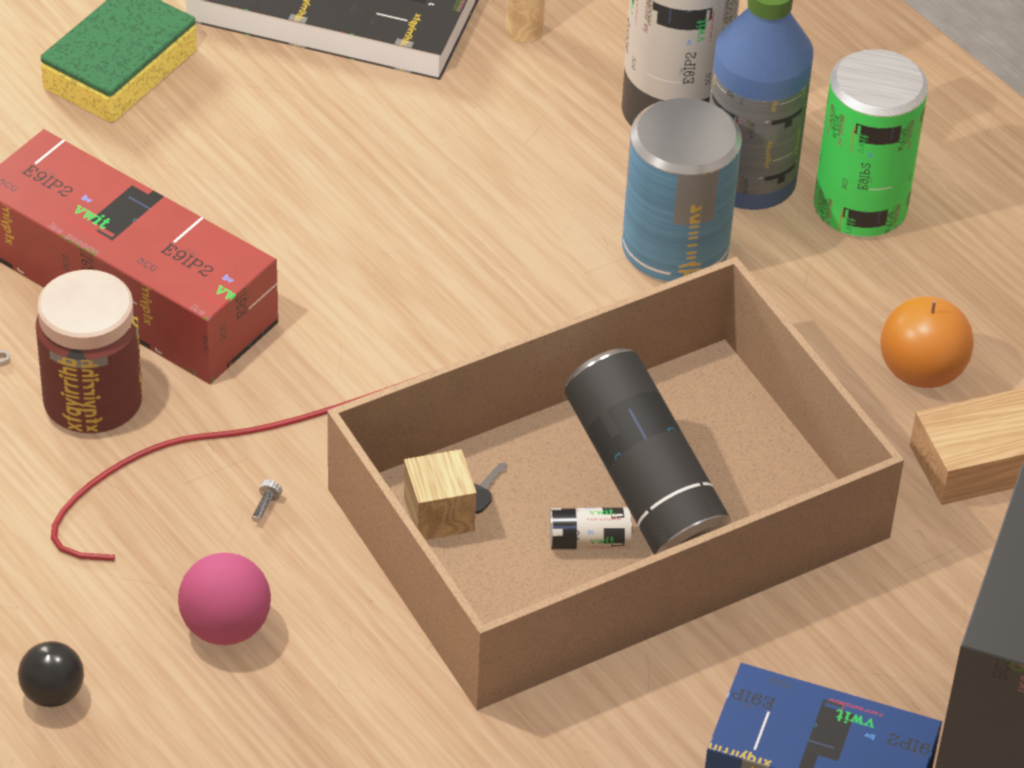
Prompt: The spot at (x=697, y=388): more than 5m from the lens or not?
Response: no

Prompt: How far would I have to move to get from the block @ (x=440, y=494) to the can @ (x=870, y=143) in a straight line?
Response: 0.40m

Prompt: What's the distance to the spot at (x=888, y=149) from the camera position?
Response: 2.29m

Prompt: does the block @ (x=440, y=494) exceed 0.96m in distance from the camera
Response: yes

